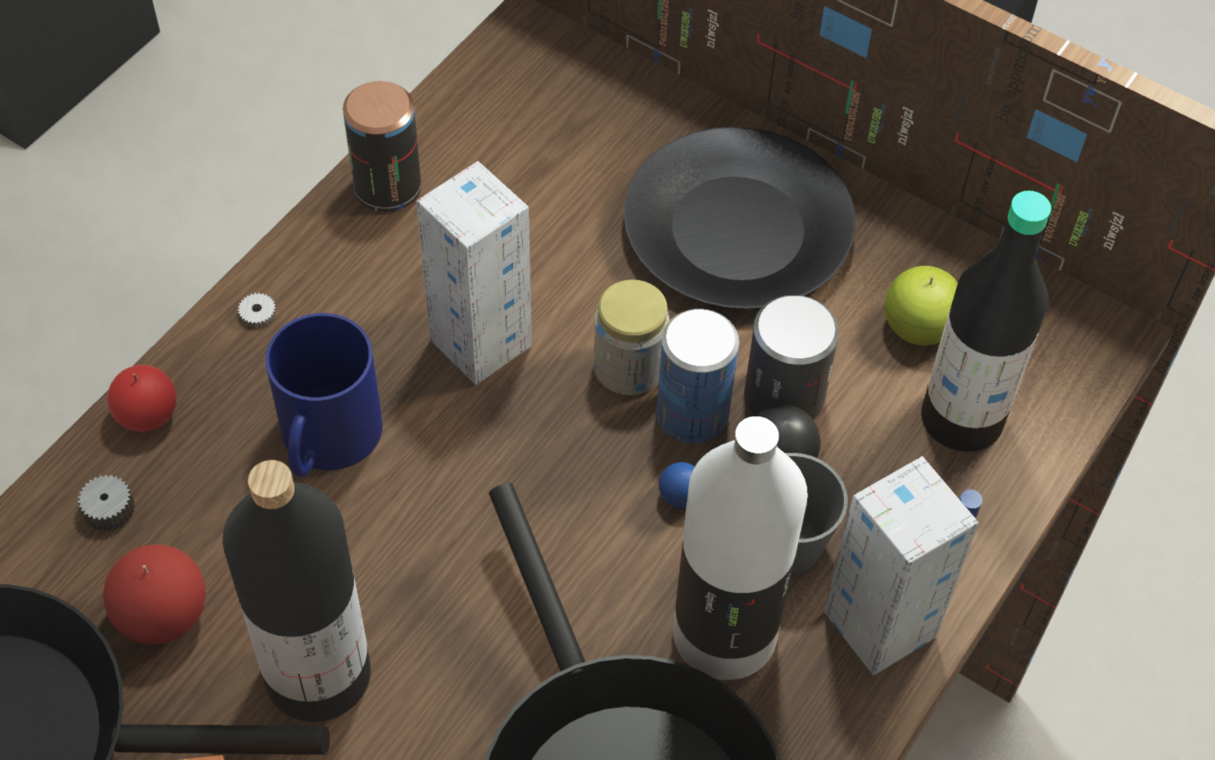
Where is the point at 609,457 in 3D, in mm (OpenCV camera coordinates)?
(2, 69, 1684)

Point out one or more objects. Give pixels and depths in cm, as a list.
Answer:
- bottle (989, 334): 154.9 cm

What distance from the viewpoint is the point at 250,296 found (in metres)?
1.763

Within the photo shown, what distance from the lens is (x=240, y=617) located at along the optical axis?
5.207 ft

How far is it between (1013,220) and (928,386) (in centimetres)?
25.0

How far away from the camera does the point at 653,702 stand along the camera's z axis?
1.541 m

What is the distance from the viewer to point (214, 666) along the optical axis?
156.2 cm

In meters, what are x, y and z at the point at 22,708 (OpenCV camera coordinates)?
(-0.476, 0.267, 1.533)

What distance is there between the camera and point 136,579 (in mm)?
1521

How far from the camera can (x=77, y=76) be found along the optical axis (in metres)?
2.968

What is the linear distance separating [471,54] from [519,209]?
42.9 centimetres

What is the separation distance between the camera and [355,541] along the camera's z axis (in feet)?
5.350

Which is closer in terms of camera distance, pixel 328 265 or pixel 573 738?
pixel 573 738

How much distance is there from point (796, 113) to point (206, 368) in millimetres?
630

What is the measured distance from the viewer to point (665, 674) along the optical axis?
1528 millimetres

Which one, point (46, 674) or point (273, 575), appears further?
point (46, 674)

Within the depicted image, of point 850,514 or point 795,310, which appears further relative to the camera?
point 795,310

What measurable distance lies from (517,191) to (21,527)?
0.568m
